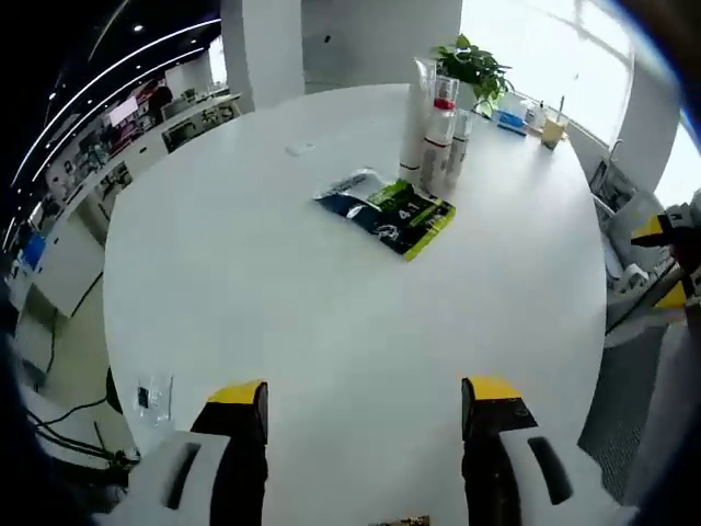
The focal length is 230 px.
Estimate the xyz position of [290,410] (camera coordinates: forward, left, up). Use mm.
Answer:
(144, 51, -97)

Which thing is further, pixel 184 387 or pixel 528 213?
pixel 528 213

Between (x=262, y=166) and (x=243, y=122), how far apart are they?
0.452m

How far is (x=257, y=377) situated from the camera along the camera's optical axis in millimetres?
157

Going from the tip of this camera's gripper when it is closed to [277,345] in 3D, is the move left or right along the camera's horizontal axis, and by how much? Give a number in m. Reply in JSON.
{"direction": "left", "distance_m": 0.064}

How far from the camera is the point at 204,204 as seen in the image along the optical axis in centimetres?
29.1

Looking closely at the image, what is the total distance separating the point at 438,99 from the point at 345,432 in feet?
1.163

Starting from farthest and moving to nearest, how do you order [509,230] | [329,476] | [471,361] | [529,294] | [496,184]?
[496,184]
[509,230]
[529,294]
[471,361]
[329,476]

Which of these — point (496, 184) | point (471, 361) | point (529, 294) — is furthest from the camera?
point (496, 184)

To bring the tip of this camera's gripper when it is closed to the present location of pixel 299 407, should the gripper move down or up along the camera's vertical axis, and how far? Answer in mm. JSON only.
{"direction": "down", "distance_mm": 43}

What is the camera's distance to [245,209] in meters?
0.274

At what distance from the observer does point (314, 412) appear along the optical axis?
144 millimetres

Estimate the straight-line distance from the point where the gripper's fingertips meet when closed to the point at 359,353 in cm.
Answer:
4.7

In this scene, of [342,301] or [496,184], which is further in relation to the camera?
[496,184]

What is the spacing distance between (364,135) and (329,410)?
47.6cm

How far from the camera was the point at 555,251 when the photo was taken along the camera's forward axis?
0.779 ft

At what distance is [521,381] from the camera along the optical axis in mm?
150

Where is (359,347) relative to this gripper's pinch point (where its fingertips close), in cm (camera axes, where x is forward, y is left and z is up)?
(4.9, -0.2, -0.4)

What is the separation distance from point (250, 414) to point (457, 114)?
0.341 meters

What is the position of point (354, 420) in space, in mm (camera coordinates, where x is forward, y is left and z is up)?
(142, 5, -100)

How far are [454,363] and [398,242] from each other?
0.425ft

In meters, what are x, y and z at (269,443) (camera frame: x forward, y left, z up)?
(0.127, 0.066, -0.120)

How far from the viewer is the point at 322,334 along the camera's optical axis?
180 mm

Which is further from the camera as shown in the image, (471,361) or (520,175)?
(520,175)

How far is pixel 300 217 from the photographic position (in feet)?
0.853

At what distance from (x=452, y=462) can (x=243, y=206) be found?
1.191 feet

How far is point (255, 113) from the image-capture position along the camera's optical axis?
0.632 meters
